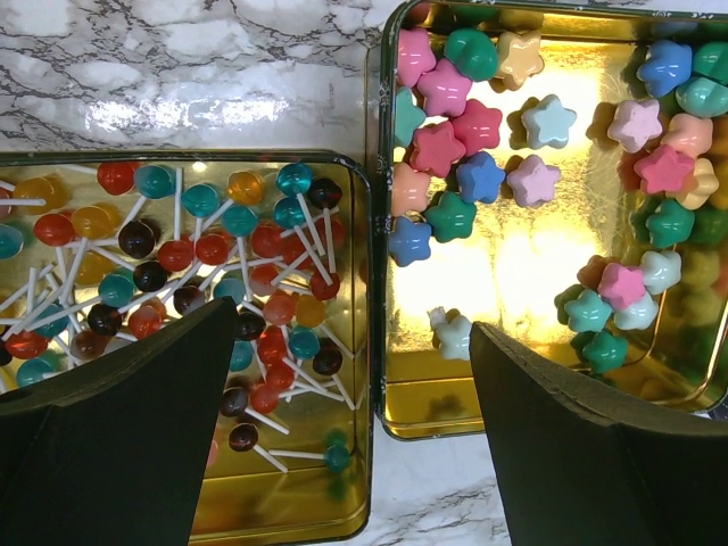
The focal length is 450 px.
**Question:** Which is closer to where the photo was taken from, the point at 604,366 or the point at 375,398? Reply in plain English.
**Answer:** It looks like the point at 375,398 is nearer.

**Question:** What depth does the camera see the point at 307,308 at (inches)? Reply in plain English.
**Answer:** Roughly 8.2 inches.

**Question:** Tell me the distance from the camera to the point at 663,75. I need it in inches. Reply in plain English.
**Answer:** Roughly 7.8 inches from the viewpoint.

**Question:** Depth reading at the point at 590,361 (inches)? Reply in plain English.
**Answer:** Looks like 9.6 inches.

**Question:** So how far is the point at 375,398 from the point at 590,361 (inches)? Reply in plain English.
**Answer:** Estimated: 5.2 inches.

